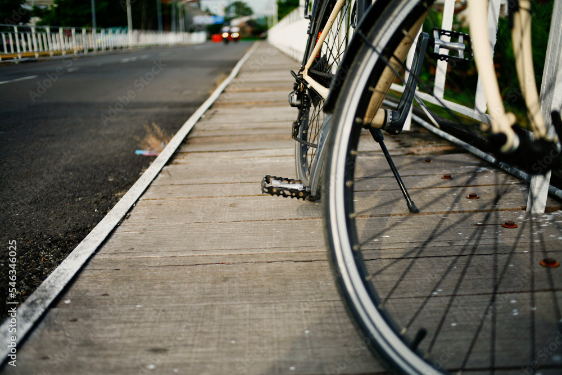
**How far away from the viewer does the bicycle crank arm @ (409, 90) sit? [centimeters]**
89.7 centimeters

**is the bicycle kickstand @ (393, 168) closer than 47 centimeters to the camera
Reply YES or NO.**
NO

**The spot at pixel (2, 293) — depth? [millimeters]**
894 millimeters

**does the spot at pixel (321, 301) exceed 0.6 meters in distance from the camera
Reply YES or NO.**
YES

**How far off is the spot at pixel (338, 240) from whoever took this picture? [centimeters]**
68.7 centimeters

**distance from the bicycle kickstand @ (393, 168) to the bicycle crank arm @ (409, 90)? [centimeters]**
17.5 centimeters

